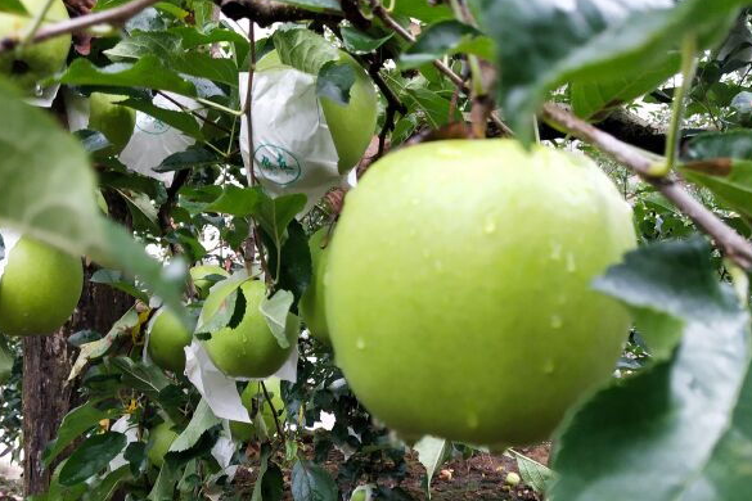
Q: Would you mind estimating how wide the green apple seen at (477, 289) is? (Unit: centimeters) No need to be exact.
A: 8 cm
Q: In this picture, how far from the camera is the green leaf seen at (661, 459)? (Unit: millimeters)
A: 201 mm
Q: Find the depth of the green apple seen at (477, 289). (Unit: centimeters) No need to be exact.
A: 23 cm
